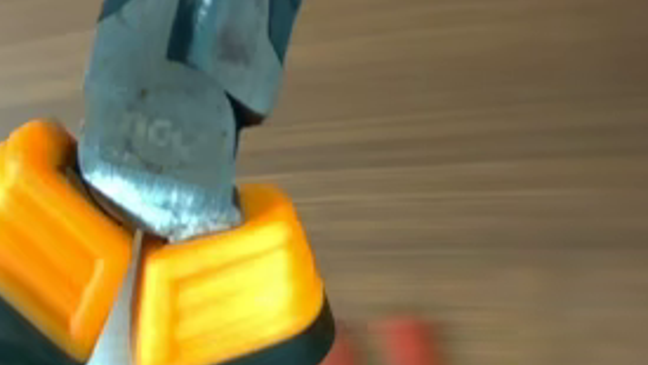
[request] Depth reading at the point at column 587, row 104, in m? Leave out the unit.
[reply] 0.364
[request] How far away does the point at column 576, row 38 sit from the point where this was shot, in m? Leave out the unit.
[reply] 0.373
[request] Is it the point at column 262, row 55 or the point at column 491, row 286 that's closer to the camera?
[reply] point at column 262, row 55
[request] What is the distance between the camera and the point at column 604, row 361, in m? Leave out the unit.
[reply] 0.332
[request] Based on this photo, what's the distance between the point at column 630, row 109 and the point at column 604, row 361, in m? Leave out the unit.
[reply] 0.111
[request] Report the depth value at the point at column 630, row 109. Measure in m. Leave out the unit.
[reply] 0.361
